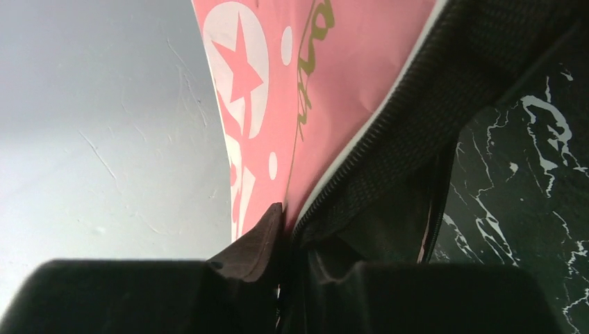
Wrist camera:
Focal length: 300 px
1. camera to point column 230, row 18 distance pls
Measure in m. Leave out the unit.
0.21
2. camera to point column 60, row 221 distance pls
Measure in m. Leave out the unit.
0.53
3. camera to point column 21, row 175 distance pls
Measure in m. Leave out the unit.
0.49
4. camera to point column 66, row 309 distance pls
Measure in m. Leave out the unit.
0.03
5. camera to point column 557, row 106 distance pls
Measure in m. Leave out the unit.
0.14
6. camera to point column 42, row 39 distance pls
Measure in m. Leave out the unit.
0.46
